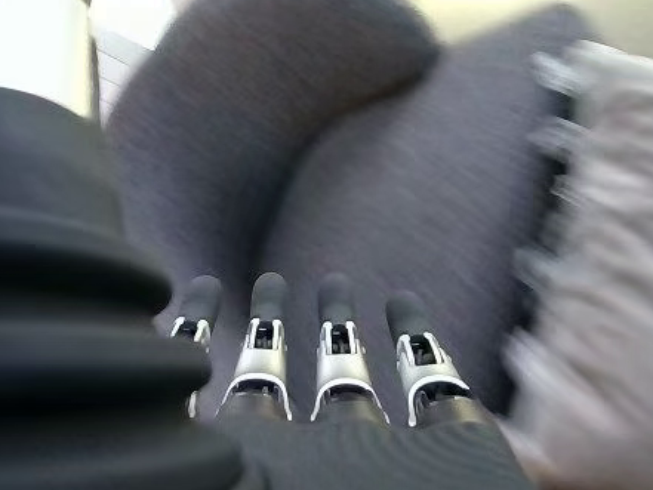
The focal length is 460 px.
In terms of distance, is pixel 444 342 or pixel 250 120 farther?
pixel 250 120

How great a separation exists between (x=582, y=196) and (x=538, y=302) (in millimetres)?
111

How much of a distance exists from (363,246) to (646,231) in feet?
0.989

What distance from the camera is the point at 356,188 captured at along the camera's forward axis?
0.710 m

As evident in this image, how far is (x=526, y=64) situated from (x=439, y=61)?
0.553ft

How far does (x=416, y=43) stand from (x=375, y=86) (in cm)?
10.8

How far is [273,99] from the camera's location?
0.914 meters

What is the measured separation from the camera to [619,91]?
18.50 inches

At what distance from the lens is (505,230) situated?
512 mm

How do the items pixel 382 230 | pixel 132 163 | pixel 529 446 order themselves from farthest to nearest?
pixel 132 163 > pixel 382 230 > pixel 529 446

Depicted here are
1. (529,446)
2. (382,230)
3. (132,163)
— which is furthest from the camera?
(132,163)

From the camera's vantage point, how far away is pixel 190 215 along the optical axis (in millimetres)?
946

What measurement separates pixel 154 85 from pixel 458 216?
703mm

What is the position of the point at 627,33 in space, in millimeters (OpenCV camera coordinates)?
(596, -428, 963)

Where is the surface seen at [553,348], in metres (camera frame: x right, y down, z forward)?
(0.198, 0.088, 0.452)

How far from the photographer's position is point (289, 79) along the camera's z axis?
33.29 inches

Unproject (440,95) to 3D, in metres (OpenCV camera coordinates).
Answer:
(0.157, -0.210, 0.644)

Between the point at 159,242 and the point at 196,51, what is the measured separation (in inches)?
15.29

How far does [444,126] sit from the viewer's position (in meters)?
0.603

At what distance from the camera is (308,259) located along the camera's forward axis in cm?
74.6

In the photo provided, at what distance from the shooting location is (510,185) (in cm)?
51.6

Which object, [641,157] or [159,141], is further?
[159,141]

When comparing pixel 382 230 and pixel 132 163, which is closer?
pixel 382 230
